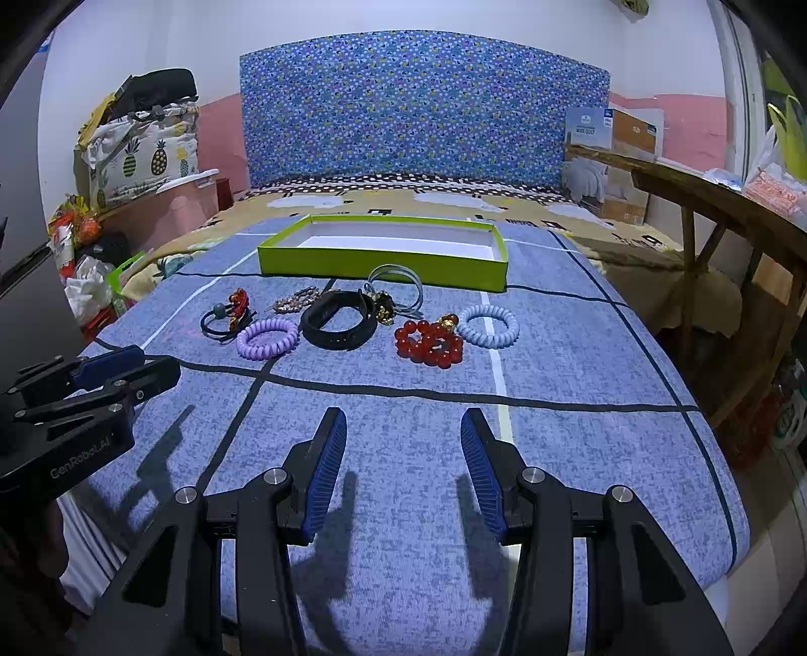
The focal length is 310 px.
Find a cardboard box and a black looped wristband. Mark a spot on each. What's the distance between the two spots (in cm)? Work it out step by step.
Cardboard box: at (603, 189), depth ≈ 99.9 cm
Black looped wristband: at (329, 304), depth ≈ 25.4 cm
Difference across the image ≈ 109.9 cm
Depth difference = 99.9 - 25.4 = 74.5 cm
Total distance = √(difference across the image² + depth difference²) = √(109.9² + 74.5²) = 132.8 cm
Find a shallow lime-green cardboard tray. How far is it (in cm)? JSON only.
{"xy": [480, 274], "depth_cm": 29.2}
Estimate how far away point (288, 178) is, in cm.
139.3
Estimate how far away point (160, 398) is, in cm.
16.9
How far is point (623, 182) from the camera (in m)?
0.959
